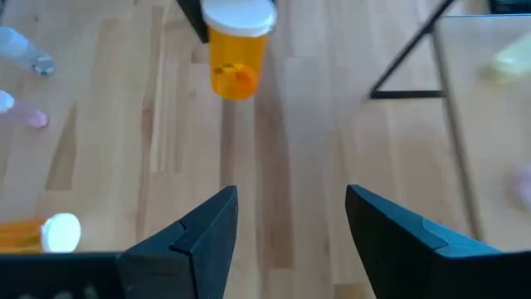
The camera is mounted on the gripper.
Is the gripper pointing at the white cap located at <241, 17> tightly enough, meaning within 30 mm? Return a boolean.
=> false
Where is the pink bottle located at <15, 109> left-right relative to the gripper fingers, and how far? Give it in millimetres.
=> left: 298 mm
What is the forward (approach-axis) distance from the jaw tips to the white cap located at <241, 17>? Give it in millimetres.
=> 83 mm
How far forward of the tool tip is the pink bottle located at <15, 109>, along the tool axis? Give it in millimetres.
=> 198 mm
